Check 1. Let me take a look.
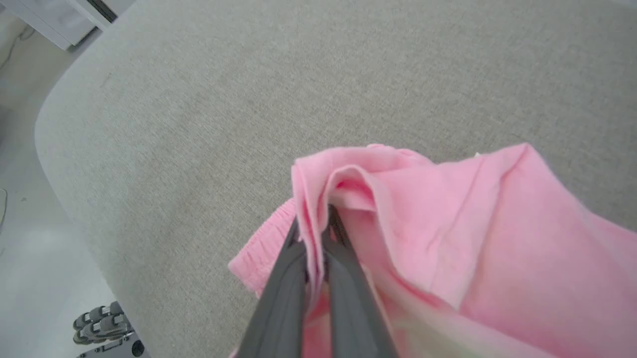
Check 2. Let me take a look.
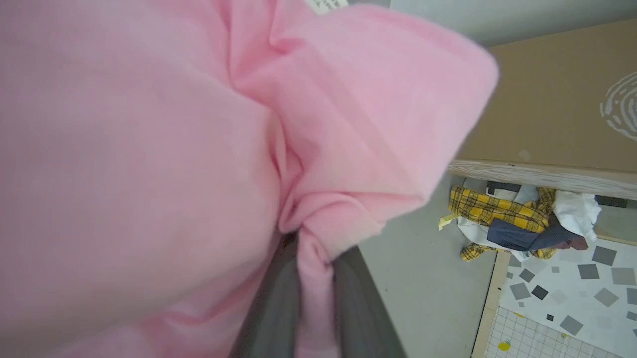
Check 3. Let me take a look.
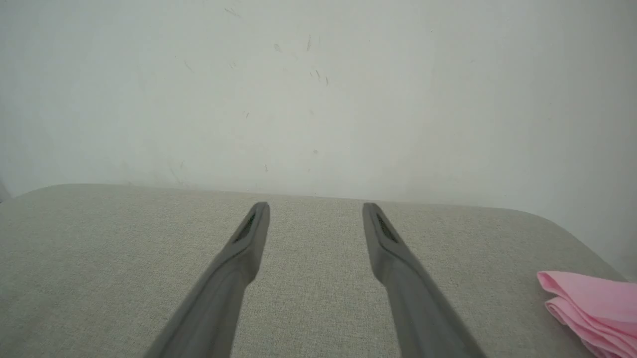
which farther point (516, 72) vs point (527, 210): point (527, 210)
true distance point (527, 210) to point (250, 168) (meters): 0.65
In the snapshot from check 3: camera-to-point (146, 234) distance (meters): 0.33
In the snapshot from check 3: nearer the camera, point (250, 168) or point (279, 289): point (279, 289)
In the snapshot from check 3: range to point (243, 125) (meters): 0.55
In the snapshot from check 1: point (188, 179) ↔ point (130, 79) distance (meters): 0.17
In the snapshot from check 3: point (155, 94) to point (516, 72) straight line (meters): 0.73
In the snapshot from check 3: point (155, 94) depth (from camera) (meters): 0.55
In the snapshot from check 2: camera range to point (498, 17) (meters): 0.46
